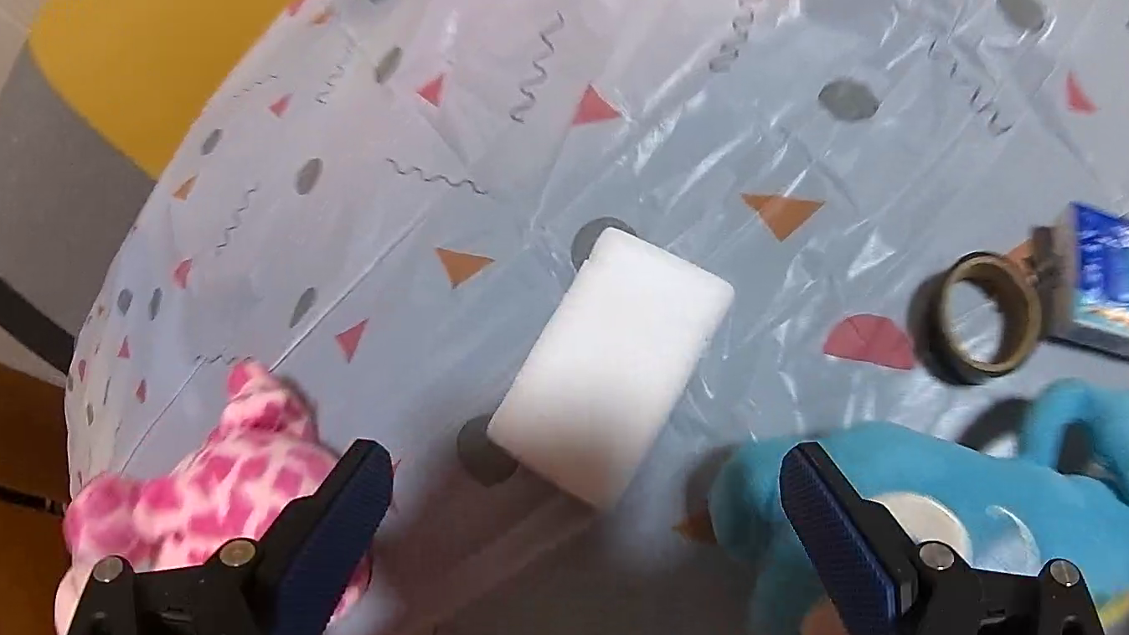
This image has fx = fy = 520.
Picture this frame reflected across its vertical center line. On which side of the pink spotted plush, right or left, does the white sponge block at pixel (605, 374) land?

Left

Would a robot be mistaken if it reported that the pink spotted plush appears left of the white sponge block at pixel (605, 374) in the camera image?

No

